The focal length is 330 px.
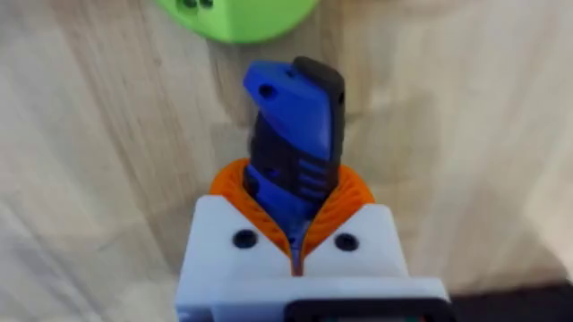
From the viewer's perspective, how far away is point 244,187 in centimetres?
17.0

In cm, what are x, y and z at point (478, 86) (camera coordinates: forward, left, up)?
(21.6, -12.4, 4.6)

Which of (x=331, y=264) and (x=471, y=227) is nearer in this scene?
(x=331, y=264)

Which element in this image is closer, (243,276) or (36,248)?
(243,276)

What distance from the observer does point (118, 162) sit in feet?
0.731

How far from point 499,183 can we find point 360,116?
145 mm

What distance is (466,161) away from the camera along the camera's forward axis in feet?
0.832

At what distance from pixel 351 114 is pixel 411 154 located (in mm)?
61

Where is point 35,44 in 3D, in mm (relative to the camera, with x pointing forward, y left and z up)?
(174, 136, 60)

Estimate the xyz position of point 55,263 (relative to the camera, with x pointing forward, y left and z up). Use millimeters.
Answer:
(278, 200, -92)

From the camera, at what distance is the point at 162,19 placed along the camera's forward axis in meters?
0.173

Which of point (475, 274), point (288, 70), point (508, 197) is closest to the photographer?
point (288, 70)

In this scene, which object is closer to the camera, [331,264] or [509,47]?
[331,264]

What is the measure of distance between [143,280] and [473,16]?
0.332 meters

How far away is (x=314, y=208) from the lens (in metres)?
0.167

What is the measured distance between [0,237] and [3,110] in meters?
0.122

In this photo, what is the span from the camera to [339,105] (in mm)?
150

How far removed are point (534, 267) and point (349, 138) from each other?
288 millimetres

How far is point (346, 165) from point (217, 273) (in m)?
0.145

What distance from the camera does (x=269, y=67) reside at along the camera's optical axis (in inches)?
5.81

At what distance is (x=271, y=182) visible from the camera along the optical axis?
6.47 inches

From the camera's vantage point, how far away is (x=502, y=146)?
0.248 m

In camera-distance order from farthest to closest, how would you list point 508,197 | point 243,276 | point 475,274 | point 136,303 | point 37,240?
point 475,274 > point 136,303 > point 508,197 > point 37,240 > point 243,276
